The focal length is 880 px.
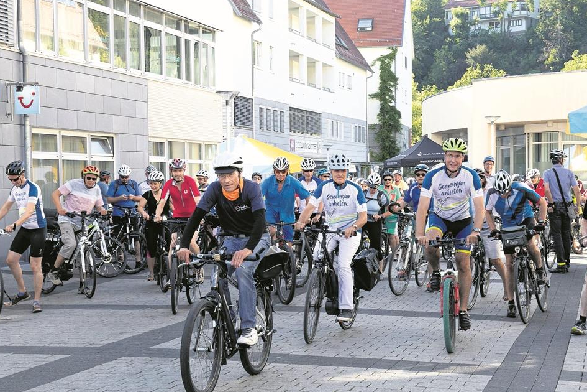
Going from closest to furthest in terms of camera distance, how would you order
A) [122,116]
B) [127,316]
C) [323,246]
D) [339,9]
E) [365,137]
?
[323,246] → [127,316] → [122,116] → [365,137] → [339,9]

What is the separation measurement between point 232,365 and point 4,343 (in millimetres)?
2720

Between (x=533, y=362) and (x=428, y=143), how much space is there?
1044 inches

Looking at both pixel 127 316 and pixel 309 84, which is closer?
pixel 127 316

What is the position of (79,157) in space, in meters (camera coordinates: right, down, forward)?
(-4.93, -0.88, 20.24)

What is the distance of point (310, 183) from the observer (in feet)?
60.0

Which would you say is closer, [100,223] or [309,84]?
[100,223]

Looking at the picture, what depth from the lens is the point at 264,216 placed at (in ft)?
22.3

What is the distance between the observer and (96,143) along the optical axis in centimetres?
2111

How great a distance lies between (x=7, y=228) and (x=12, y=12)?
8.84 m

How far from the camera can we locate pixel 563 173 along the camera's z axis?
15178 mm

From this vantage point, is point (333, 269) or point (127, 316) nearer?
point (333, 269)

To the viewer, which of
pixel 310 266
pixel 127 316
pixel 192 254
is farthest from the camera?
pixel 310 266

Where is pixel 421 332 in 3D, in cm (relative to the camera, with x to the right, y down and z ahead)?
(133, 142, 919)

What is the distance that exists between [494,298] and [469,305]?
1.50m

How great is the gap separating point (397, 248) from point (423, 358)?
541cm

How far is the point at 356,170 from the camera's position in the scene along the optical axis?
58.0 metres

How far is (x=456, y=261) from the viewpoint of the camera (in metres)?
8.62

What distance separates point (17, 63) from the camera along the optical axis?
1774cm

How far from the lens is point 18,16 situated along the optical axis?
58.2ft

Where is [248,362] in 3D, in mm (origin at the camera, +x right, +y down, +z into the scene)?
(-356, 1305, 6900)

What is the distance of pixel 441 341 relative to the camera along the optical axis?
867cm

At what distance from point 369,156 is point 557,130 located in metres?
23.9
